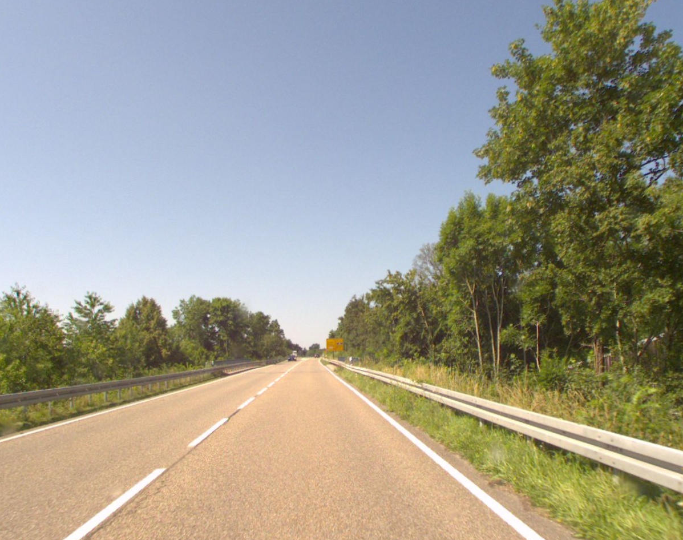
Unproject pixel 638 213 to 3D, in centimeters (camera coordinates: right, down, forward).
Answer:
(729, -129, 1470)

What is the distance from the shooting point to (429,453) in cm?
787

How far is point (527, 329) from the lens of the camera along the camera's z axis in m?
26.3

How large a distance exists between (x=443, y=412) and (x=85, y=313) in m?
25.4

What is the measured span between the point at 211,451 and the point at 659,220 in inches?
399

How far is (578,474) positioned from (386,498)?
76.1 inches

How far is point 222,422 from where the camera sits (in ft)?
38.8

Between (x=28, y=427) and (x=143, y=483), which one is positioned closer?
(x=143, y=483)

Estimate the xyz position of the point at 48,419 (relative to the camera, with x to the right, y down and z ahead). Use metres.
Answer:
(-7.24, 3.59, 12.73)

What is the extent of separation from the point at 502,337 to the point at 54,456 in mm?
18615

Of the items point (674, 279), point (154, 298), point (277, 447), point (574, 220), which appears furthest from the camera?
point (154, 298)

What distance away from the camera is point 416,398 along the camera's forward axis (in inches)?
542

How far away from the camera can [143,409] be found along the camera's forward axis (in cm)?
1512

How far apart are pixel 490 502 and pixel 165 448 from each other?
5440 millimetres

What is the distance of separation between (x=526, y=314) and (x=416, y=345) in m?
17.8

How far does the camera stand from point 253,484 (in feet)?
20.0

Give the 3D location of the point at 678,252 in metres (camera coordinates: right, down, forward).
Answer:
(7.20, -0.29, 12.73)

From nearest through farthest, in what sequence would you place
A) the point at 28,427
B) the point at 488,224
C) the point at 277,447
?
the point at 277,447 < the point at 28,427 < the point at 488,224

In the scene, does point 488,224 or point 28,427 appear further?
point 488,224

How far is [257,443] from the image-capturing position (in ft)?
29.6

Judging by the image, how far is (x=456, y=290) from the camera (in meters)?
25.3

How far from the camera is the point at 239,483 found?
6.15m

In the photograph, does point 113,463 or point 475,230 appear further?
point 475,230
